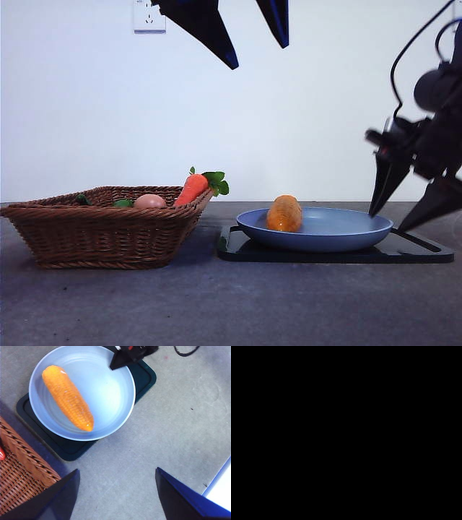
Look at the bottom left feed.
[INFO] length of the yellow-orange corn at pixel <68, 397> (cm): 14
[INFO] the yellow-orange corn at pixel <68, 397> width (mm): 46
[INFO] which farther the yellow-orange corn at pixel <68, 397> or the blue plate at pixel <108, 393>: blue plate
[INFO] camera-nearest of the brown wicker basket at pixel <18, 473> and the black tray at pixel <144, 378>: brown wicker basket
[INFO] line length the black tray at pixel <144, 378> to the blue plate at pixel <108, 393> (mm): 90
